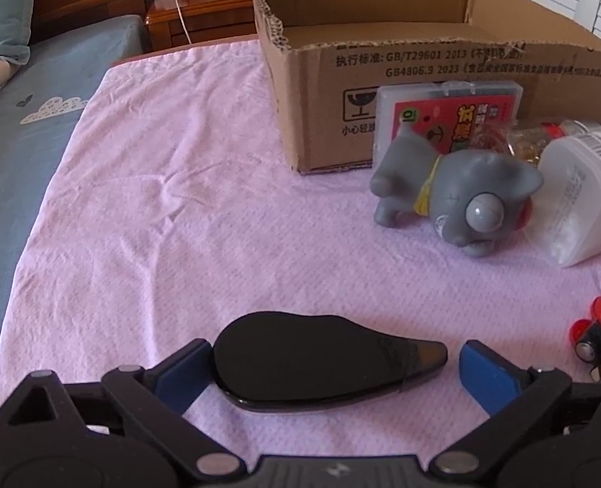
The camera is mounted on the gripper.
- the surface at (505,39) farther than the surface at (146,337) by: 18.1 cm
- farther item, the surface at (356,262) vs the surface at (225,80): the surface at (225,80)
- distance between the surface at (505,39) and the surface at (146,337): 41.6 cm
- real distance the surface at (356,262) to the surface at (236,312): 5.9 cm
